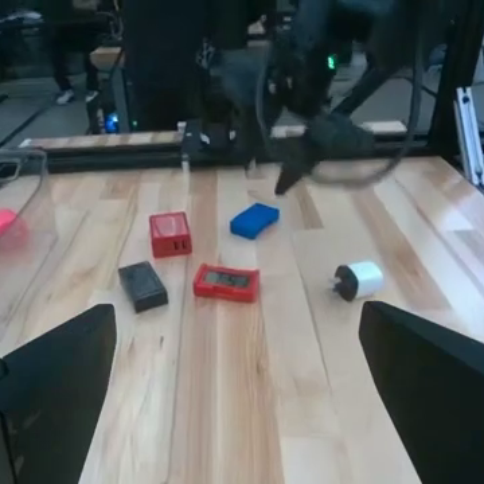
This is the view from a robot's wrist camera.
Q1. Packing a shelf left to right in the order shown in the photo, does the red block at pixel column 170, row 227 go in before or after the blue block at pixel column 260, row 215? Return JSON.
A1. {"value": "before"}

Q2. To stack the red block at pixel column 170, row 227 on top of the blue block at pixel column 260, row 215, which way across the picture must the red block at pixel column 170, row 227 be moved, left or right? Return JSON.
A2. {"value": "right"}

